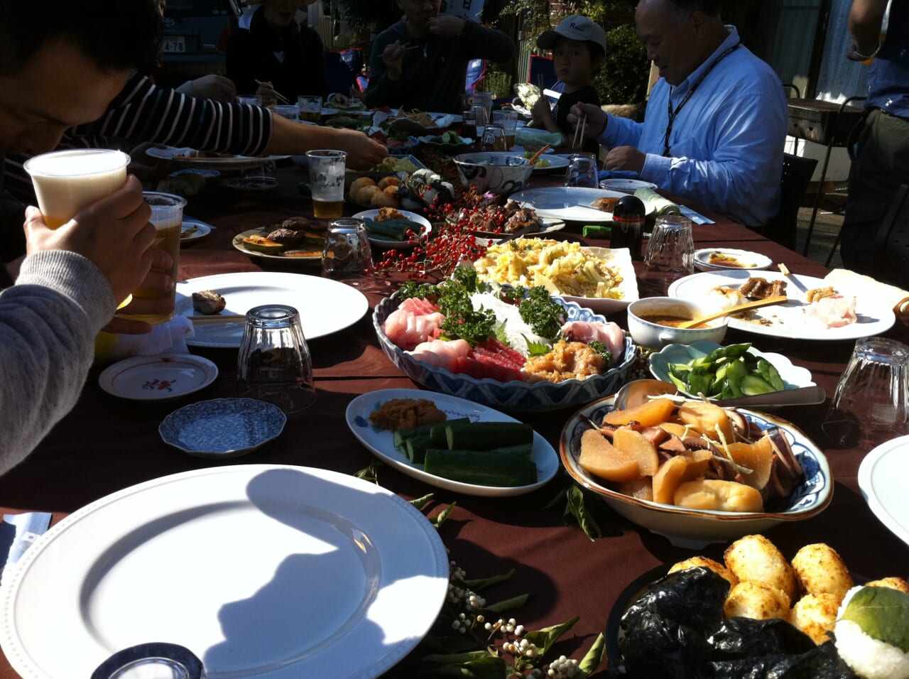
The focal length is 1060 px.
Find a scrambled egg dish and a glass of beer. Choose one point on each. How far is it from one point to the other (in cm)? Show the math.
Scrambled egg dish: pixel (550, 267), depth ≈ 132.0 cm
Glass of beer: pixel (166, 243), depth ≈ 105.1 cm
Gap across the image ≈ 40.6 cm
Depth gap = 132.0 - 105.1 = 26.9 cm
Distance = √(gap across the image² + depth gap²) = √(40.6² + 26.9²) = 48.7 cm
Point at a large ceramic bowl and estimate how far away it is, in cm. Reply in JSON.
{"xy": [704, 519], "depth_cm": 82.7}
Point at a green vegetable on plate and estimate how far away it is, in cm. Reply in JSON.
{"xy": [726, 373], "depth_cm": 104.7}
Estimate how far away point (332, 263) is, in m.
1.42
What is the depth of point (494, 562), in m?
0.85
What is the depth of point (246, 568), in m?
0.82
